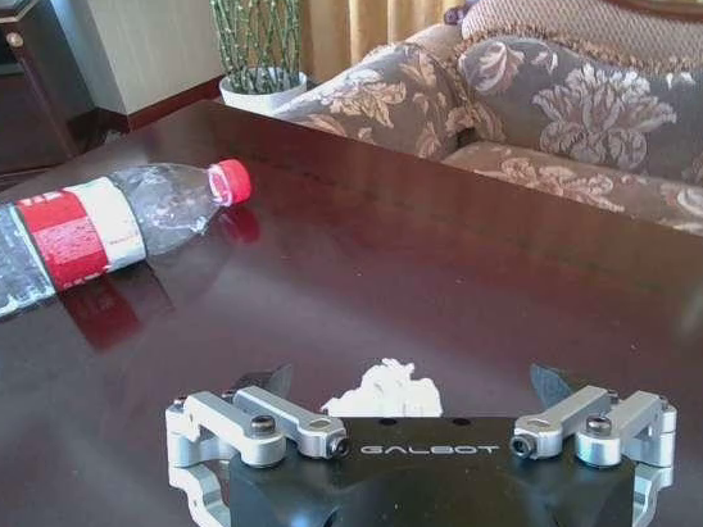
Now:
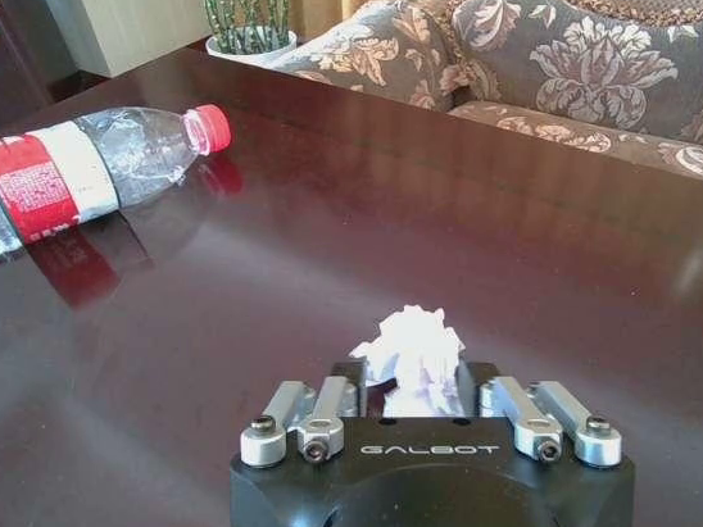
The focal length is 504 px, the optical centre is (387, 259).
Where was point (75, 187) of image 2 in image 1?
[107, 240]
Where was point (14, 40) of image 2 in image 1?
[37, 80]
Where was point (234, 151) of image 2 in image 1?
[252, 202]
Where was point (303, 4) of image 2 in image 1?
[313, 46]
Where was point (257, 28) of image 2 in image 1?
[269, 70]
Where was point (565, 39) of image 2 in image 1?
[566, 84]
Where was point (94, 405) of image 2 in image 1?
[122, 452]
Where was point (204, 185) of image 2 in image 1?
[224, 234]
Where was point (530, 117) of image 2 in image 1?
[534, 158]
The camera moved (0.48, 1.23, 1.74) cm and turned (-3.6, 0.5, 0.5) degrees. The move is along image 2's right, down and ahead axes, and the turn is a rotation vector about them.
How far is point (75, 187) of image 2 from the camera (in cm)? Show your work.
Same point in image 1: (107, 240)
Lens distortion: small
Corrected for the turn = (107, 240) rotated by (3.6, -0.5, -0.5) degrees = (100, 210)
Parallax in x = 100 − 75 = 25 px
Pixels from centre = 100 − 387 = -287 px
Depth = (focal length × move right − pixels from centre × move ahead) ÷ parallax = (504 × 0.48 − (-287) × 1.74) ÷ 25 = (241.92 − (-499.38)) ÷ 25 = 741.3 ÷ 25 = 29.7 cm
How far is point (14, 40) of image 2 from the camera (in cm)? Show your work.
Same point in image 1: (37, 80)
Lens distortion: small
Corrected for the turn = (37, 80) rotated by (3.6, -0.5, -0.5) degrees = (20, 45)
Parallax in x = 20 − 14 = 6 px, too small to triangulate
Depth by eye ≈ 170.3 cm
